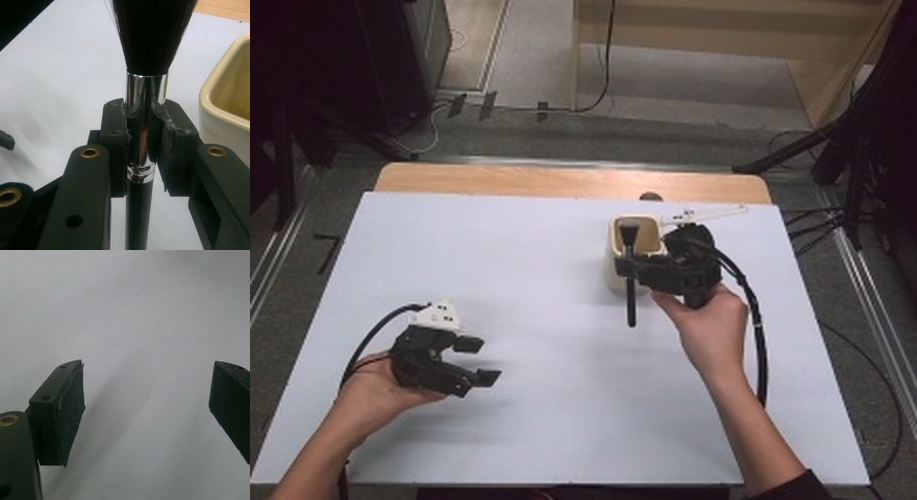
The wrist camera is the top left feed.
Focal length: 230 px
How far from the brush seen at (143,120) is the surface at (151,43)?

About 30 mm.

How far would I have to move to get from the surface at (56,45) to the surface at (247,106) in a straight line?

About 350 mm.

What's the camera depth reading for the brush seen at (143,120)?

About 92 mm.

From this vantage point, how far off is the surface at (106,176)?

About 64 mm.

